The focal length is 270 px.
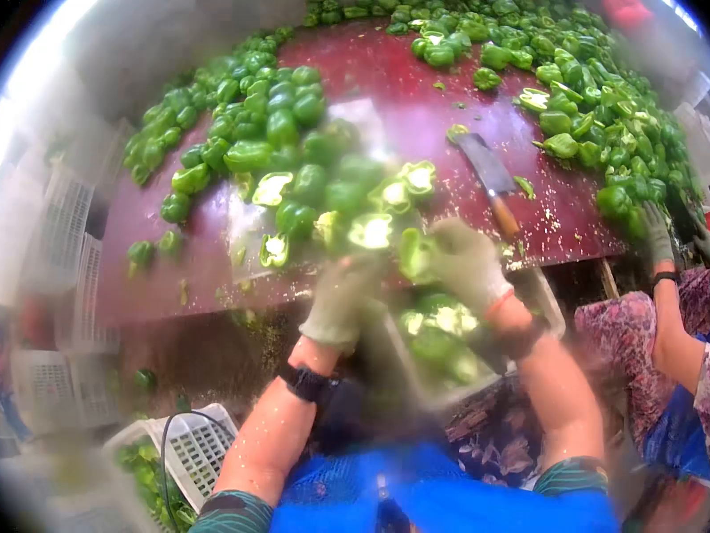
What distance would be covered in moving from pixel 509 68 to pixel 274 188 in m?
0.811

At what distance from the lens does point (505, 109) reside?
563 mm

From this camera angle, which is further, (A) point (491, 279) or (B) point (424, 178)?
(B) point (424, 178)

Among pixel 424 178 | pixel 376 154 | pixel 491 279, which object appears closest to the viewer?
pixel 491 279

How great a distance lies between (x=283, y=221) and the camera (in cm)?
48.7

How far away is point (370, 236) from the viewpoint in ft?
1.590

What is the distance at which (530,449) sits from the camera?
0.255m

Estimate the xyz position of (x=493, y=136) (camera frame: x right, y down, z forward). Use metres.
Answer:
(0.325, -0.319, 0.543)

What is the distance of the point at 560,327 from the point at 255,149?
0.779m

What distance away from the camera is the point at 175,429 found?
16.06 inches

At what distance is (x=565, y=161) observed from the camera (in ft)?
1.607

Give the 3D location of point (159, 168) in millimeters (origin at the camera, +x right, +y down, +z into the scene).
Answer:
(-641, -329, 683)

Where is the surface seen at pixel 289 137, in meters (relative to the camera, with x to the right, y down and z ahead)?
(-0.150, -0.295, 0.561)

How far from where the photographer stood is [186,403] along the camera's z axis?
30.31 inches

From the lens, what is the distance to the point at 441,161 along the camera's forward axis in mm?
546

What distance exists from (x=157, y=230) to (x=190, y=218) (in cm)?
13.1

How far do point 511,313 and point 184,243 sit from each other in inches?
27.26

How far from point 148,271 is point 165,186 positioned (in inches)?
11.55

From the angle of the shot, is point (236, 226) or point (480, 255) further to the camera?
point (236, 226)

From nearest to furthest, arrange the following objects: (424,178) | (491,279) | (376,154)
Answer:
1. (491,279)
2. (424,178)
3. (376,154)

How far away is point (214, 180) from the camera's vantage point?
0.616 m

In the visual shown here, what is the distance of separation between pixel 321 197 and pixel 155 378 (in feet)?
3.052

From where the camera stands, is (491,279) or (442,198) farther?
(442,198)
